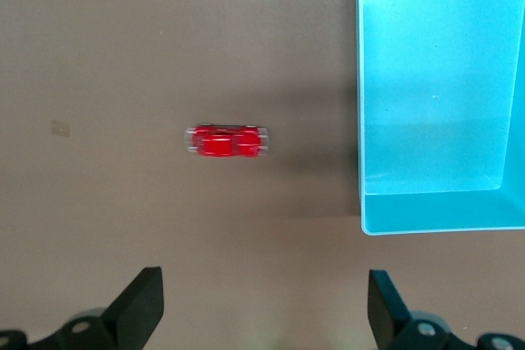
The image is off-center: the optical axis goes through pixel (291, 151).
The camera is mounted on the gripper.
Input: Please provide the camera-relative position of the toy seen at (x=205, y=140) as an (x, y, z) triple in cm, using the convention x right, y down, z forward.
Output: -12.3, -1.6, 50.0
